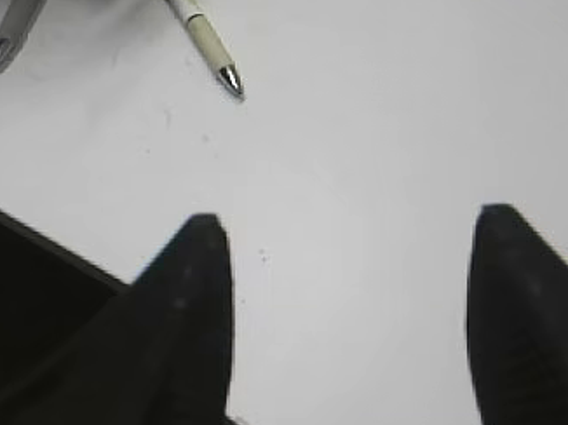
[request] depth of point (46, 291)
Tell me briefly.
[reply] It's roughly 1.230 m from the lens.
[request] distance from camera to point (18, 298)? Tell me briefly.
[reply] Estimated at 1.226 m.
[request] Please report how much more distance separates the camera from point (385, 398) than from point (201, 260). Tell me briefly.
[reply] Estimated 0.241 m.
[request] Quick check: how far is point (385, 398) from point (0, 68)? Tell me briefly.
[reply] It comes to 0.254 m.
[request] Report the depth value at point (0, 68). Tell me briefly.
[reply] It's about 0.444 m away.
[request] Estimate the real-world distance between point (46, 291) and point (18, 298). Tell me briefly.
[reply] About 0.036 m, straight-line.
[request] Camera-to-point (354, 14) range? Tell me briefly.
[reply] 0.452 m from the camera.
